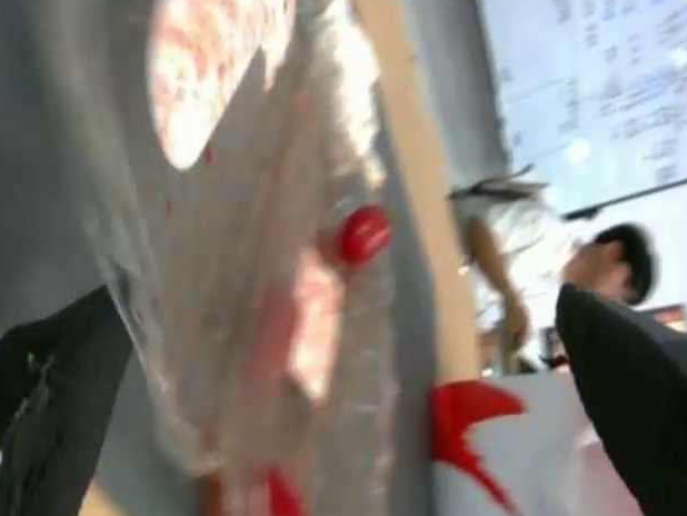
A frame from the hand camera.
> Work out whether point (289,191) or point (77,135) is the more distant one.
Farther: point (289,191)
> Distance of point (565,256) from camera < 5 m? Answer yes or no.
Yes
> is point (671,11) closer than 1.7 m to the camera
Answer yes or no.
No
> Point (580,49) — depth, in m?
It's 2.85 m away.
